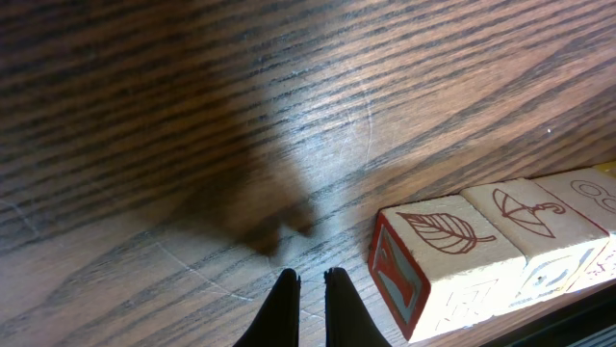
Suppose the photo fades out column by column, beginning on the left. Is the animal block at (582,187) gone before the middle of the picture? Return JSON. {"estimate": "no"}
In a left-right flipped copy of this picture, which side would the animal block at (582,187) be on relative to the small wooden block at (446,264), left or right? Return JSON. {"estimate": "left"}
